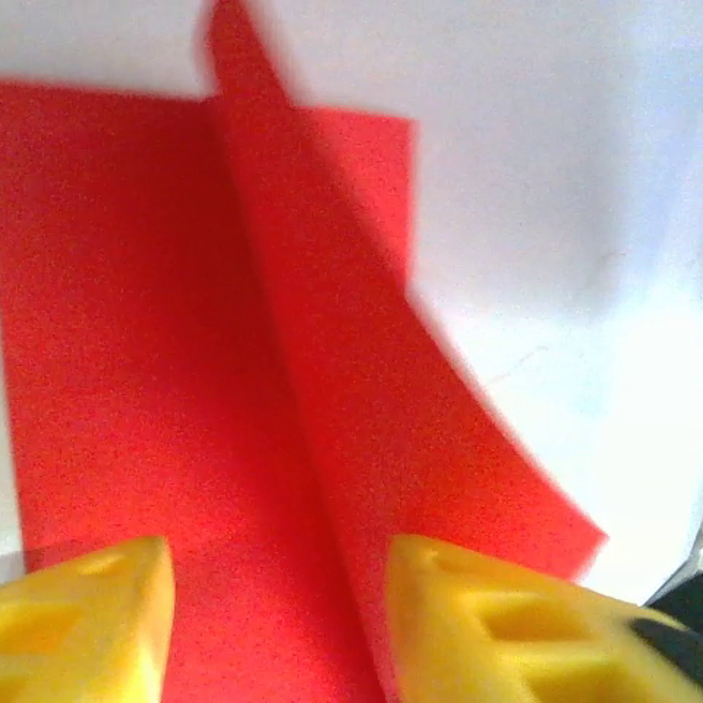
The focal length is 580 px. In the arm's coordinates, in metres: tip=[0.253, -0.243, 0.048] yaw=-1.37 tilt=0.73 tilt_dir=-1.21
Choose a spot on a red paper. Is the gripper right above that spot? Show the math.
Red paper: pixel (166, 418)
Spot straight below the gripper: (171, 484)
Error right in the picture ≈ 0.000 m
Error up in the picture ≈ 0.015 m
Picture right, in the arm's axes = (cos(yaw), sin(yaw)) = (cos(-1.37), sin(-1.37)) = (0.199, -0.980)
Picture up, in the arm's axes = (-sin(yaw), cos(yaw)) = (0.980, 0.199)
Move = error right · picture right + error up · picture up = 0.000 · (0.199, -0.980) + 0.015 · (0.980, 0.199) = (0.015, 0.003) m
Goal = tip + move = (0.253, -0.243) + (0.015, 0.003) = (0.268, -0.240) m
Length of the move = √(0.015² + 0.003²) = 0.015 m
Lined up (within 0.02 m)? 0.015 < 0.02, so yes
